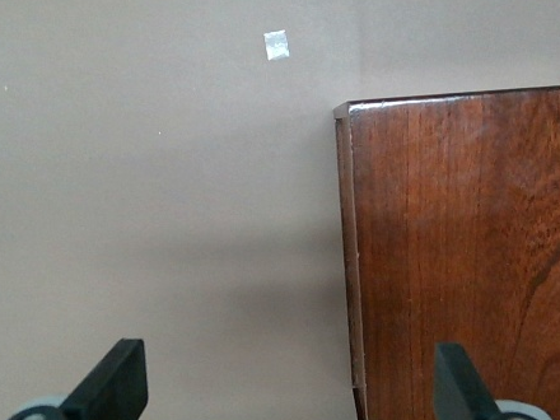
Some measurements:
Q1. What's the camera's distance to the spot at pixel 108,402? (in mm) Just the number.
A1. 133

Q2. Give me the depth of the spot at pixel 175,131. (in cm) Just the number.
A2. 56.8

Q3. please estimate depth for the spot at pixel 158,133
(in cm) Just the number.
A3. 56.9

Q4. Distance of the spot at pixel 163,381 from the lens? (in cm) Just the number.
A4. 62.3

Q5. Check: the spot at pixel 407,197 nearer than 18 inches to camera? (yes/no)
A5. Yes

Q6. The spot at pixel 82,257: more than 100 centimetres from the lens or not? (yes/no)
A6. No

